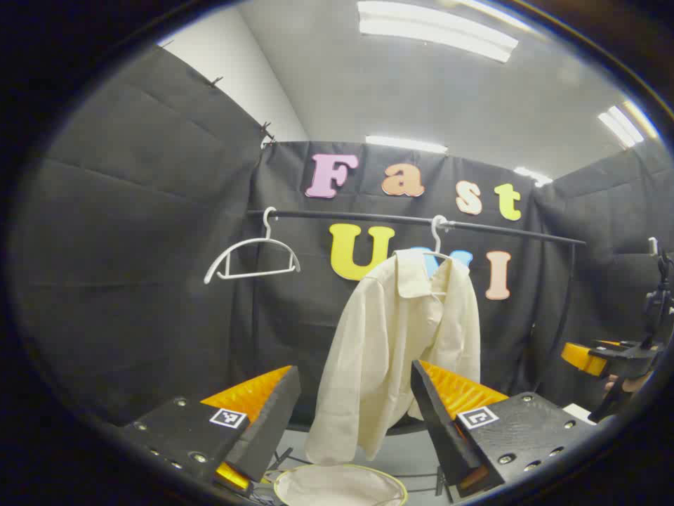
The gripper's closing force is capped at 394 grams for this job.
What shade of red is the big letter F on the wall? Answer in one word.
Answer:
Purple
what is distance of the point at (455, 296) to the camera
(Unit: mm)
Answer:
503
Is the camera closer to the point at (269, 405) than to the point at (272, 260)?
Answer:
Yep
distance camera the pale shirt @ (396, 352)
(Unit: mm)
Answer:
405
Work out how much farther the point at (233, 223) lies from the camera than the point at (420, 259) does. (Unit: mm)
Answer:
709
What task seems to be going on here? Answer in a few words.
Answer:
Handling clothes on a rack
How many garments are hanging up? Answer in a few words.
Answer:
Just one garment
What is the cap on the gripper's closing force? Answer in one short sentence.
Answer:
The closing force is capped at 394 grams.
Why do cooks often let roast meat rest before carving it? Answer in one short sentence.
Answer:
Resting helps the meat hold on to its juices when it is cut.
